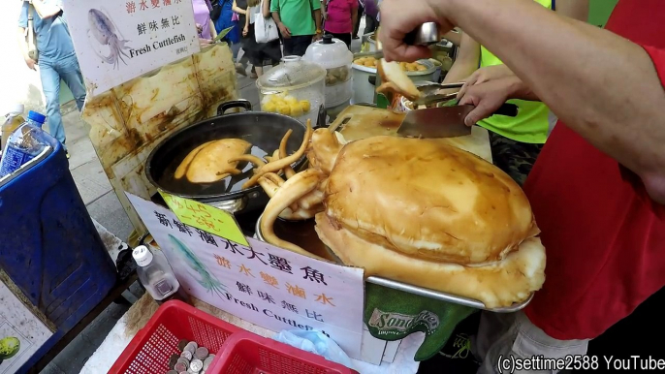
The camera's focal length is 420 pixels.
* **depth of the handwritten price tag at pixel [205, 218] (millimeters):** 701
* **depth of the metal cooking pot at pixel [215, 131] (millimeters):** 1186
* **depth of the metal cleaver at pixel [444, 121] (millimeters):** 1030
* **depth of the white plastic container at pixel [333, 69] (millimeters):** 1586
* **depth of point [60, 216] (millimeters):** 1011
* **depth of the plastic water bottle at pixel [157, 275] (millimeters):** 945
